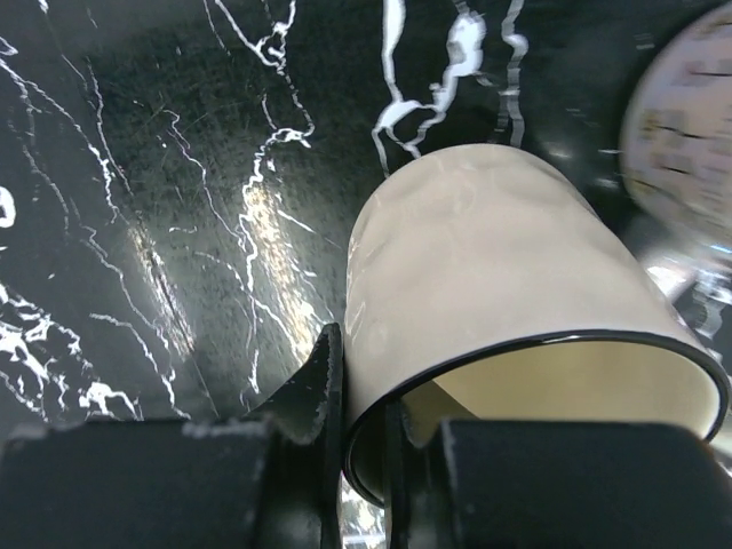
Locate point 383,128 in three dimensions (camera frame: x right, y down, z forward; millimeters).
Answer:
(5, -60, 179)

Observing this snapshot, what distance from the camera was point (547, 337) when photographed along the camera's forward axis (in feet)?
0.274

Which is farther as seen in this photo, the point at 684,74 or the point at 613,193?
the point at 613,193

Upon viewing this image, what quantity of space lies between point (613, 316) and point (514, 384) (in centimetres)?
6.9

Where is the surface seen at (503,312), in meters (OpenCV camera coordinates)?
(0.027, 0.007, 0.089)

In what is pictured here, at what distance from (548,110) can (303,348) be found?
154 millimetres

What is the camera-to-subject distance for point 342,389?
0.332ft

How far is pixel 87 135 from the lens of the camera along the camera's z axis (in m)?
0.187

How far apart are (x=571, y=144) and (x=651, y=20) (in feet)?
0.156

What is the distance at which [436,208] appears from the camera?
0.121 m

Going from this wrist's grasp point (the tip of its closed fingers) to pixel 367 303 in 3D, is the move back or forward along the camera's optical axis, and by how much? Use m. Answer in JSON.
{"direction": "back", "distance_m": 0.035}

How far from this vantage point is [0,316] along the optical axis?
23.1 cm

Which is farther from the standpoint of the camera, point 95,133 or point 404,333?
point 95,133

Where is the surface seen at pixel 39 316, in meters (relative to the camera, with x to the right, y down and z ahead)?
(-0.171, 0.019, 0.229)

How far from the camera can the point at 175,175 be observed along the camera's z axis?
19.2 centimetres

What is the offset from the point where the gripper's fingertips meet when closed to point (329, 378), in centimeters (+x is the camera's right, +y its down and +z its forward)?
(-0.7, 0.2, -5.1)

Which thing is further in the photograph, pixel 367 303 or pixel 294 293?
pixel 294 293

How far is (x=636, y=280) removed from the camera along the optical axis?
98 millimetres

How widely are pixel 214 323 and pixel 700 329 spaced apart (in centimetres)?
23.4

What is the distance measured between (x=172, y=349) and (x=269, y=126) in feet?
0.419

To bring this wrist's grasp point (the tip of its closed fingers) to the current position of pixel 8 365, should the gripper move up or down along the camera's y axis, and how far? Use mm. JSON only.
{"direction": "down", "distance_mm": 28}

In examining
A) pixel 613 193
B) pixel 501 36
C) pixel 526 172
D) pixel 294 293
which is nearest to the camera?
pixel 526 172

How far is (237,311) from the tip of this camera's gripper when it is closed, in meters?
0.096

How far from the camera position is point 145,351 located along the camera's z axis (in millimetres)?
235

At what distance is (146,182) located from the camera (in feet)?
0.638

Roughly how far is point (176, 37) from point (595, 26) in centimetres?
15.5

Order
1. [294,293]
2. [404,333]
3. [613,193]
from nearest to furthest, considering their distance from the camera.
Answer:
[404,333]
[613,193]
[294,293]
